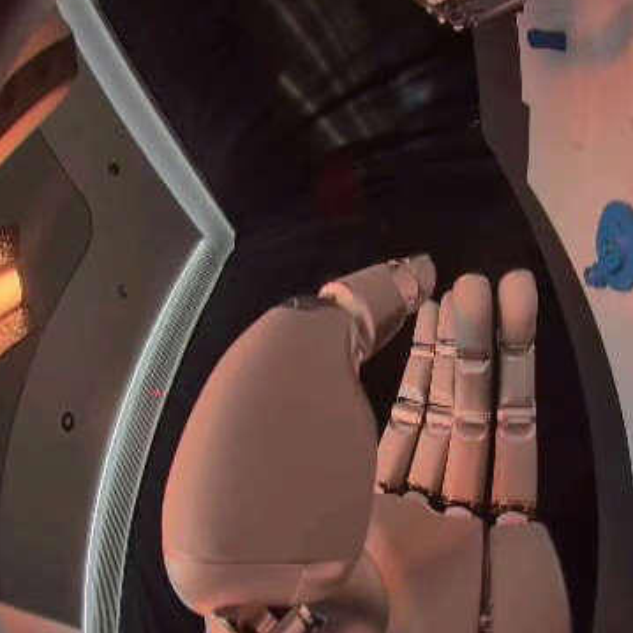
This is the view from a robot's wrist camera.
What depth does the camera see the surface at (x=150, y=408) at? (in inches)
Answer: Roughly 51.5 inches from the viewpoint.
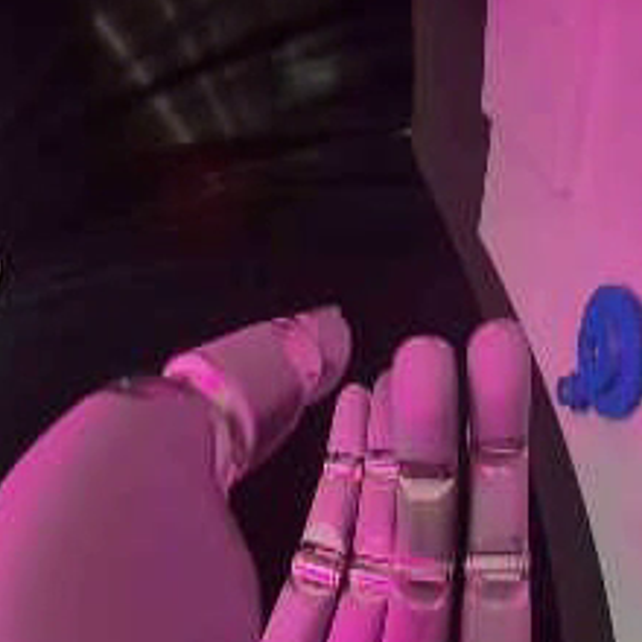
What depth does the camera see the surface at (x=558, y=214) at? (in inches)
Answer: Roughly 10.7 inches from the viewpoint.
